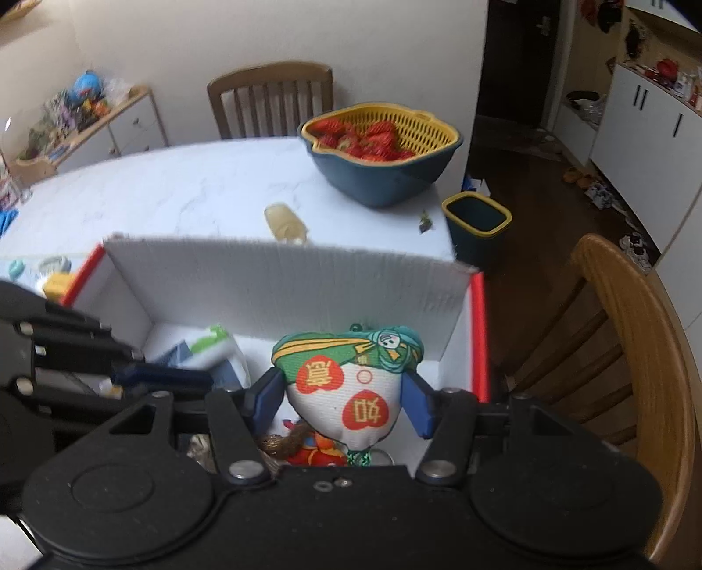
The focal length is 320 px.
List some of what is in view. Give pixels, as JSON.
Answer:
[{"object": "blue bin", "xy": [476, 224]}]

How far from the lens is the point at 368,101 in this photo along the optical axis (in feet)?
3.432

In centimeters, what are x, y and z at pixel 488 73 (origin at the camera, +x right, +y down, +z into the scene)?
(115.6, -180.7, 196.5)

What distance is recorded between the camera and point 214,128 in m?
1.154

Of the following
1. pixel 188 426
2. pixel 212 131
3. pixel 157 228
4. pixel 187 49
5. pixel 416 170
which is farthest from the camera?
pixel 212 131

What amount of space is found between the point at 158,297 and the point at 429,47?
1146 millimetres

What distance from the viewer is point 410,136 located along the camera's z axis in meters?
0.420

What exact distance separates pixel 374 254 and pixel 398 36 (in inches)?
43.20

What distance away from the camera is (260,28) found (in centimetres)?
82.4

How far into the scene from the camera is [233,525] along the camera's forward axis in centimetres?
4.2

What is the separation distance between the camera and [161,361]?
0.205 metres

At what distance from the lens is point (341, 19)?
0.797m

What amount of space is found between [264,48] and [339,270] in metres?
1.152

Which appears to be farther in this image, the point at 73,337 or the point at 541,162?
the point at 541,162

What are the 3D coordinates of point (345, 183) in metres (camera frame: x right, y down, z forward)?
(0.002, -0.134, 0.361)

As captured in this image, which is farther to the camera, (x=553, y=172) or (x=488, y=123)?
(x=488, y=123)

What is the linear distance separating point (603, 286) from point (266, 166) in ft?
1.674

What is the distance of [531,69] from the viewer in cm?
186.7
